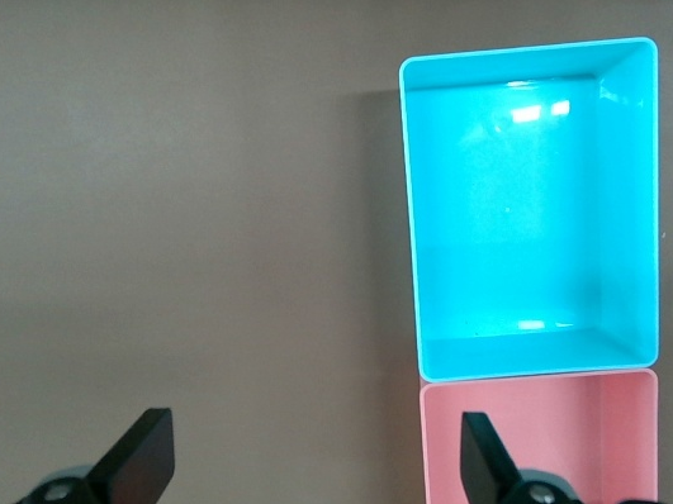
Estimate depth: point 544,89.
0.546 meters.

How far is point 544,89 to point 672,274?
0.267 meters.

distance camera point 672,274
0.564 meters.

